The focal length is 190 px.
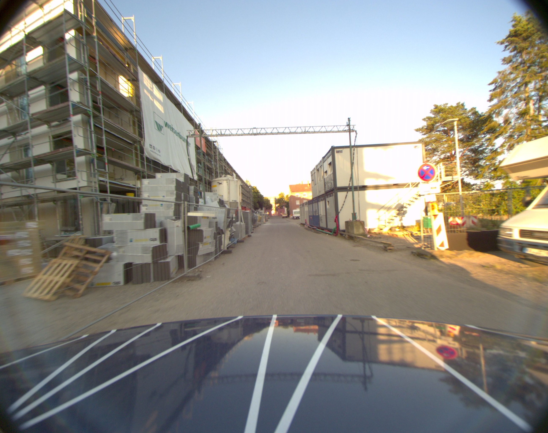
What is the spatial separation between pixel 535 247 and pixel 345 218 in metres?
8.85

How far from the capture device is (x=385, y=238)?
1053 cm

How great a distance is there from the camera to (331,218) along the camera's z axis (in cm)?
1371

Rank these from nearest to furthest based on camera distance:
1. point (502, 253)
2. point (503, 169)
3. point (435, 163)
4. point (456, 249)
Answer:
point (502, 253)
point (503, 169)
point (456, 249)
point (435, 163)

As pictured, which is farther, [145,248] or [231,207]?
[231,207]

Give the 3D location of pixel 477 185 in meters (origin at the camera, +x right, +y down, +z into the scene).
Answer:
(29.53, -4.88, 28.05)

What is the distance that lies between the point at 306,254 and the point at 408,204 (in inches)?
333

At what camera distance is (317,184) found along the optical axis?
1712 cm

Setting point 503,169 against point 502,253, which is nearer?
point 502,253

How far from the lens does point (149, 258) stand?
14.9ft

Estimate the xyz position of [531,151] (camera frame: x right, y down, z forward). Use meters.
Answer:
(5.82, -1.53, 4.37)

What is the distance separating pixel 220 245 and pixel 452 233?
11.9m

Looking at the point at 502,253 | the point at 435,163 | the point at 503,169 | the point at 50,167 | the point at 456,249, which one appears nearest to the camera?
the point at 502,253

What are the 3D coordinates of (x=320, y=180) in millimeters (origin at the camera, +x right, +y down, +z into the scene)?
(3791, -3155, 15949)

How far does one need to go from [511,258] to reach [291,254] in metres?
6.06

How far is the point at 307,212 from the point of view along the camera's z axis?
23.5 meters

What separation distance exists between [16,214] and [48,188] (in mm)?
3566

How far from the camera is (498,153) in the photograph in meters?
18.7

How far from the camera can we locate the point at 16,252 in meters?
5.01

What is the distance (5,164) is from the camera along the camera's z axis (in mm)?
11637

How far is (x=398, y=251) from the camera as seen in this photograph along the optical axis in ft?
24.9

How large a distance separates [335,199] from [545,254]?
30.2 feet

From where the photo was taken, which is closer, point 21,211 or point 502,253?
point 502,253
